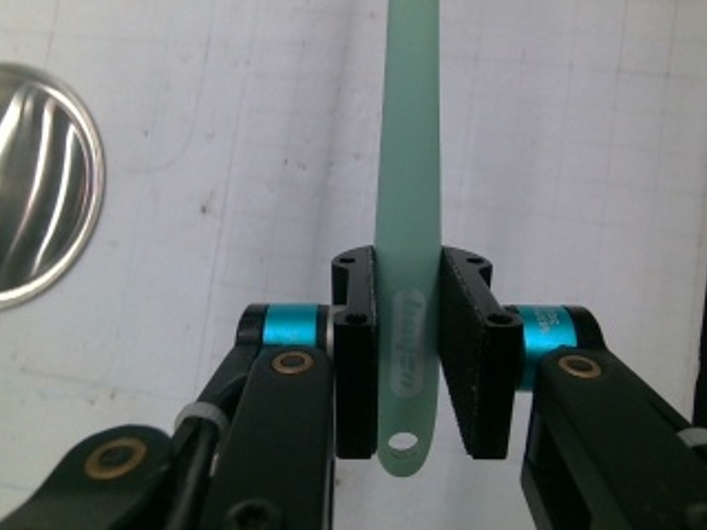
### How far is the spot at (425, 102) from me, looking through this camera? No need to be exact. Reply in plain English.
Seen from the camera, the spot at (425, 102) lies at a depth of 4 inches.

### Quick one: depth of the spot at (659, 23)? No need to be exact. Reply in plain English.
Along the camera's viewing axis, the spot at (659, 23) is 9 inches out.

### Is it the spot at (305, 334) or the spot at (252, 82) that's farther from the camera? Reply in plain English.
Given the spot at (305, 334) and the spot at (252, 82), the farther one from the lens is the spot at (252, 82).

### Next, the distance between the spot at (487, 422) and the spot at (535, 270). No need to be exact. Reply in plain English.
Measured in 3D, the distance from the spot at (487, 422) to the spot at (535, 270) is 7 inches.

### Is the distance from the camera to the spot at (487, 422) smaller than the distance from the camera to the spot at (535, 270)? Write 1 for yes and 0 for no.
1

